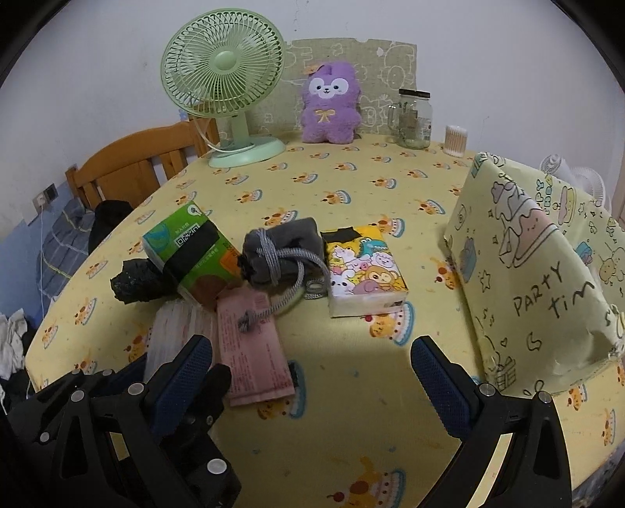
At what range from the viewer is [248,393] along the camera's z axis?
0.395ft

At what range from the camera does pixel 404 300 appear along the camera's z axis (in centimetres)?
15.4

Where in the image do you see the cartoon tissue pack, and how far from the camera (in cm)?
[363,266], 16.1 cm

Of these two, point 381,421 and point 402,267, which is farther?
point 402,267

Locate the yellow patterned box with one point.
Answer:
(539, 274)

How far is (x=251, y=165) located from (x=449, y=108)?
0.53m

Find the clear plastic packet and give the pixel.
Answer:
(176,332)

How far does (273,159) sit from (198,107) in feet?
0.59

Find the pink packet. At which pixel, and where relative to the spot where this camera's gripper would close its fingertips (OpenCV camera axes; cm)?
[250,344], offset (-3.8, 1.0, 1.1)

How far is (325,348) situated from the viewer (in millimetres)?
146

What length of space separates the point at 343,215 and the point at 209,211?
173mm

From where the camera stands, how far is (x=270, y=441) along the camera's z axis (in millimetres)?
104

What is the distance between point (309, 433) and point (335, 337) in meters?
0.06

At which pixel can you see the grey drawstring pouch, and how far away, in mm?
(281, 250), 152 mm

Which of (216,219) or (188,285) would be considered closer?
(188,285)

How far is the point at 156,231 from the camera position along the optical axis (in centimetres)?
14.9

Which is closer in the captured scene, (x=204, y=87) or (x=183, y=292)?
(x=183, y=292)

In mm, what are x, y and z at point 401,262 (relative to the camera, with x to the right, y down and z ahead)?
(78, -6, 197)

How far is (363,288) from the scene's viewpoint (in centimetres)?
14.8

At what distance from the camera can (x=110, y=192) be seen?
741 millimetres

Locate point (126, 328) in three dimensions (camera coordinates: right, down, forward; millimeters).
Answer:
(-161, 52, 161)

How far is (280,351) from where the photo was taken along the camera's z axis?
0.450 feet
